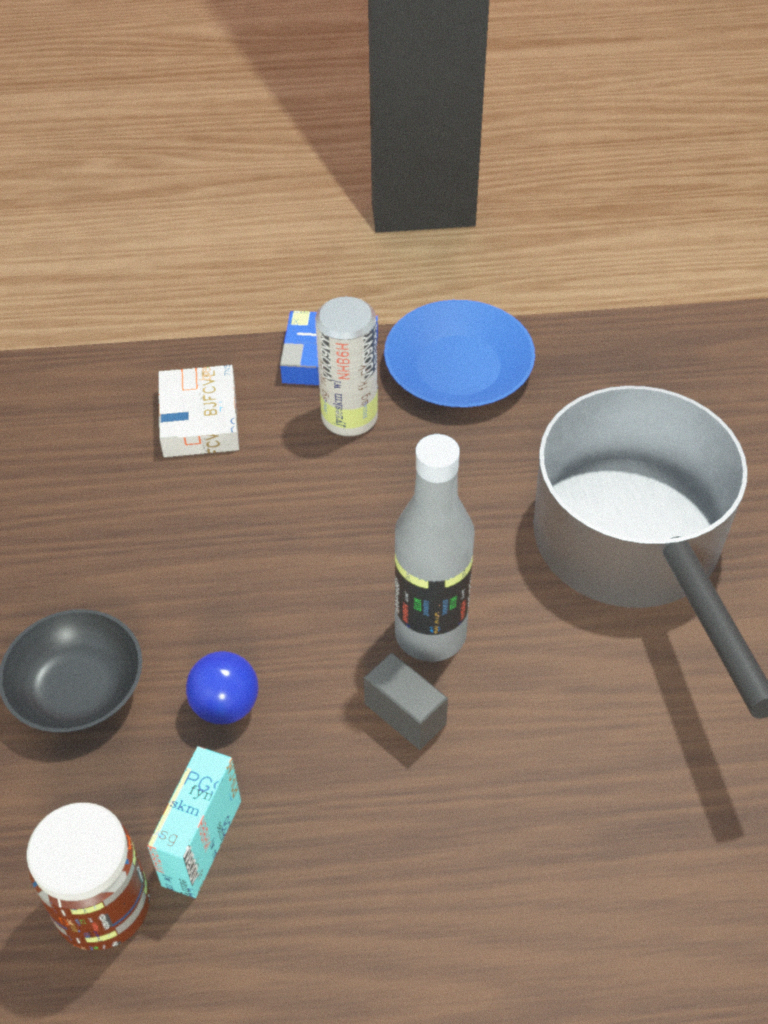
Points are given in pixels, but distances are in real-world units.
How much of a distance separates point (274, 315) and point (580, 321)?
1.14 meters

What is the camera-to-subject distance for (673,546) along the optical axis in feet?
3.40

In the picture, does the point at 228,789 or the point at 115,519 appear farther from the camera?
the point at 115,519

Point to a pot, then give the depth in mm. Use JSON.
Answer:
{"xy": [645, 493], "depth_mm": 1183}

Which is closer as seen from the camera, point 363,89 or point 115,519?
point 115,519

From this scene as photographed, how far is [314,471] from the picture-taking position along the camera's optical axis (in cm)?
120.7

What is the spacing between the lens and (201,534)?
3.817 ft

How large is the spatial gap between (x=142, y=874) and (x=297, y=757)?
0.16m

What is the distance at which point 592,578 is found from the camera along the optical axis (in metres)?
1.10

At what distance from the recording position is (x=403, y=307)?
7.842ft

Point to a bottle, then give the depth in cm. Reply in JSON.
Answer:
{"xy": [433, 557], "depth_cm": 97.0}

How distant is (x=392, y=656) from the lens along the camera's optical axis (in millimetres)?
1032

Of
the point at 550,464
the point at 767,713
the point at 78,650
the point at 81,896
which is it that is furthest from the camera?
the point at 550,464

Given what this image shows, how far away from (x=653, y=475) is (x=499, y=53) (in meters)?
1.95

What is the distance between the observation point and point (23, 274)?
2453mm

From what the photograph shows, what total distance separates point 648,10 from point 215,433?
2.21m

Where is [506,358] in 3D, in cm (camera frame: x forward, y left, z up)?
(128.4, -12.0, 15.0)

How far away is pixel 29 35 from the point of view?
9.643ft

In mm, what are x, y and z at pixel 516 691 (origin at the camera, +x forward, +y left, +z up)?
(1063, -107, -145)
